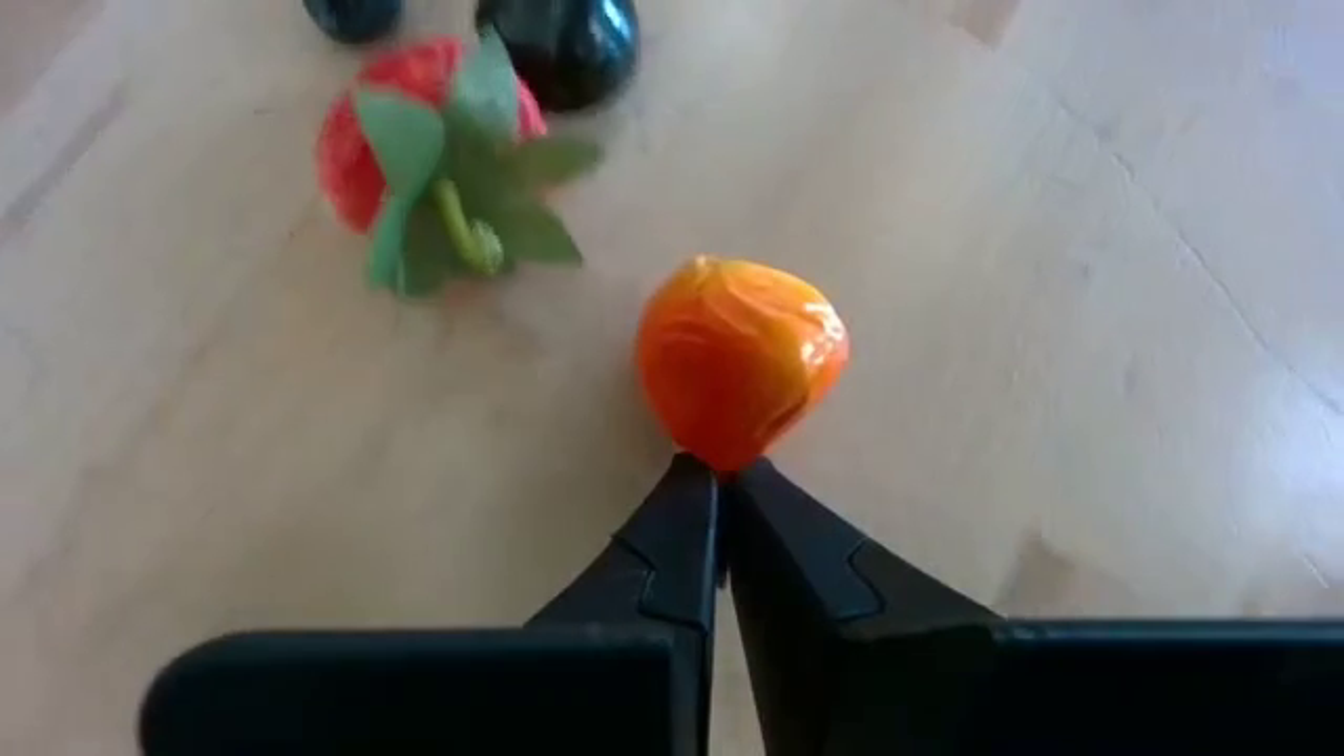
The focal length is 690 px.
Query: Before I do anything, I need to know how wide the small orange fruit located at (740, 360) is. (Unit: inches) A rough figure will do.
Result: 1 in
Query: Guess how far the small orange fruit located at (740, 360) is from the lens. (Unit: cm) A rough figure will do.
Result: 9 cm
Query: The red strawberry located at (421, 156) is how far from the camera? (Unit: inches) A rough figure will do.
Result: 3 in
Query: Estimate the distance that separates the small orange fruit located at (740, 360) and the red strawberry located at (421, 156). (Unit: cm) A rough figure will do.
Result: 5 cm
